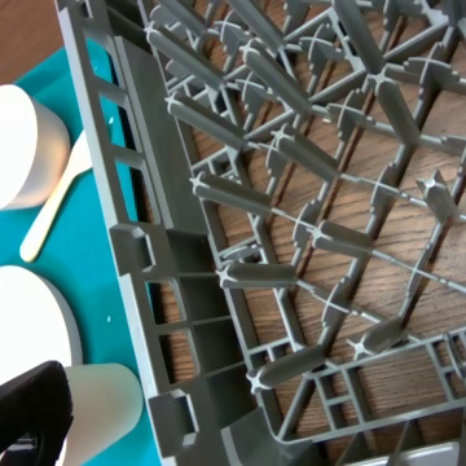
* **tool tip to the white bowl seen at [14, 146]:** 377 mm.
